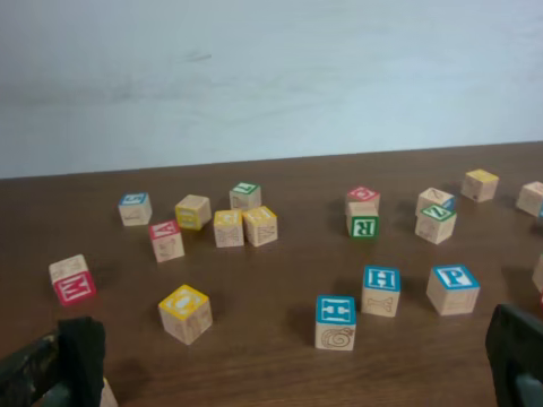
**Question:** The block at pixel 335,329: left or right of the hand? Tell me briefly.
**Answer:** My answer: right.

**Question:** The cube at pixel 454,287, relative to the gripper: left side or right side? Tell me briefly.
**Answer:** It's right for the cube at pixel 454,287.

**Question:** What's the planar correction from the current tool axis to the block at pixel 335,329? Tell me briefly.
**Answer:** Move 4 cm right and 14 cm down.

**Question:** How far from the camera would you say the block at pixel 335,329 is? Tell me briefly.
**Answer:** 28 cm or so.

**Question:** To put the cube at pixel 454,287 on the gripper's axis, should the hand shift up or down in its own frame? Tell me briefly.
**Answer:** Move the gripper down.

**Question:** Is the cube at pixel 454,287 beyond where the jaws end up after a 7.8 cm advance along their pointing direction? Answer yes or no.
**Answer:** yes

